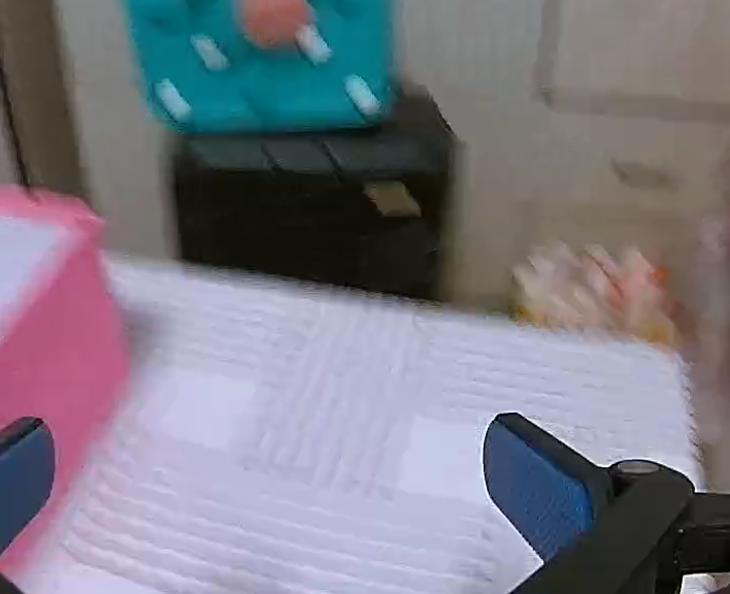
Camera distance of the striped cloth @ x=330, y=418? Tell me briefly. I'd estimate 39.3cm.
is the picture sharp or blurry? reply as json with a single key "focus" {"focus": "blurry"}
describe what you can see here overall a white textured cloth covers a surface in the foreground, with a bright pink boxy object on the left and a gripper's dark fingers with blue pads at the bottom. behind it there's a black box-like object with a teal item above it that has white pieces and a round orange-pink spot. pale cabinet-like surfaces and a blurry colorful pile fill the background.
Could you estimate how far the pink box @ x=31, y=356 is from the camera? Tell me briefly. Estimated at 29.5cm.
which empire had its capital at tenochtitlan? the aztec empire had its capital at tenochtitlan.
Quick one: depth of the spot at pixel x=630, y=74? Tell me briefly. It's 103.1cm away.
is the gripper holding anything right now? nothing that i can see
